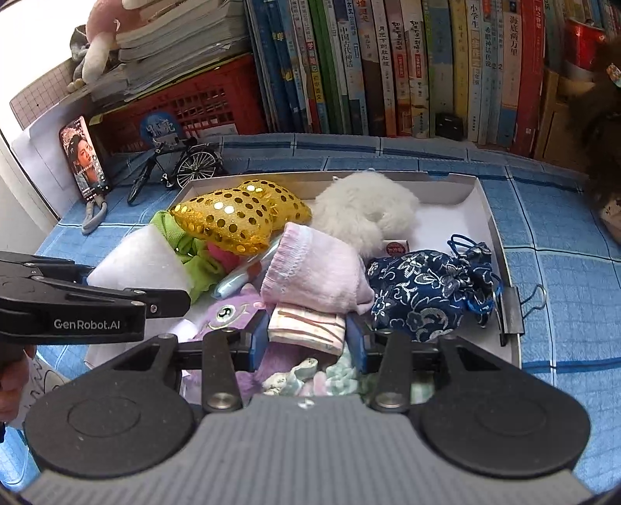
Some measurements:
the pink striped folded cloth width (centimeters) = 5.9
spatial distance the propped phone near column 85, row 155 to the navy floral pouch near column 419, row 295 (centimeters) = 56.8
Euclidean distance the binder clip near column 512, row 310 to the pink striped folded cloth near column 319, row 273 (centimeters) = 12.1
